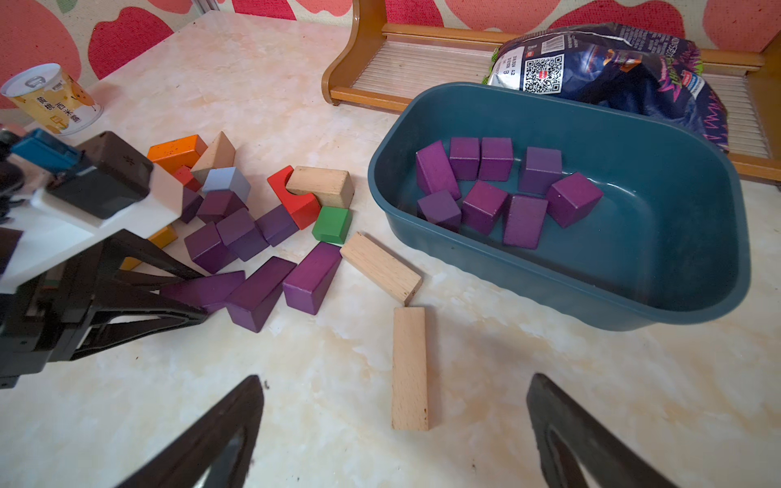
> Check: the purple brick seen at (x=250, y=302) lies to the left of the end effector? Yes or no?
yes
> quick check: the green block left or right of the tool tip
left
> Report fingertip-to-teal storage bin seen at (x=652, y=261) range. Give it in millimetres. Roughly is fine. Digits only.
247
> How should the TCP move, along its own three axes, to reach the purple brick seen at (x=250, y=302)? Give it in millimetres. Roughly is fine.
left by 119, then down by 59, then forward by 115
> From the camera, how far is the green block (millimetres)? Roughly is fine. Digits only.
264
